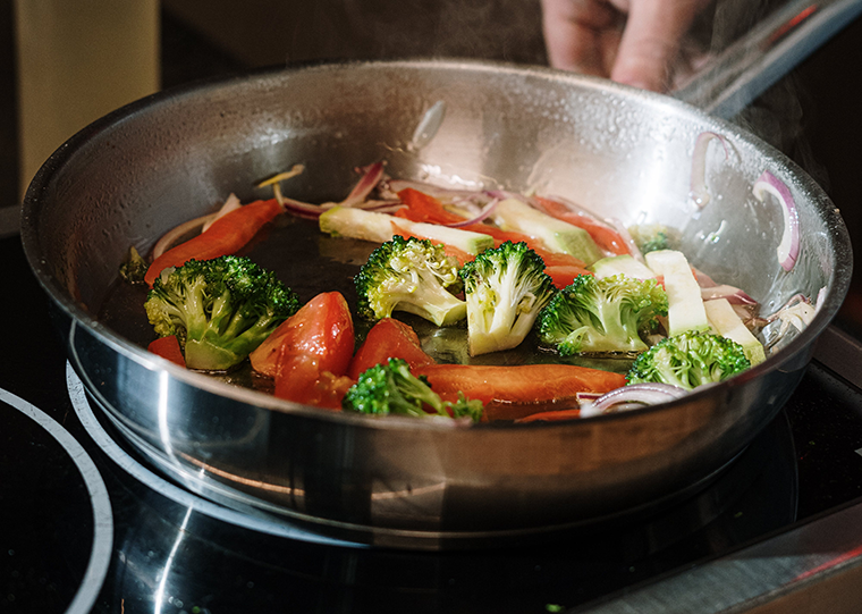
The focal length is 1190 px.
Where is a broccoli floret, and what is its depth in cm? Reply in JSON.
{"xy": [219, 309], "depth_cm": 38.6}
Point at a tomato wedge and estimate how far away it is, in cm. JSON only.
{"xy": [518, 385], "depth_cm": 37.5}
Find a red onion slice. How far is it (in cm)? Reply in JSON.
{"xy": [788, 217], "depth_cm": 41.8}
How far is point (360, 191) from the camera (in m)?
0.49
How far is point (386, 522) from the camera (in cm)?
31.4
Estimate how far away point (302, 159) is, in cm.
49.9
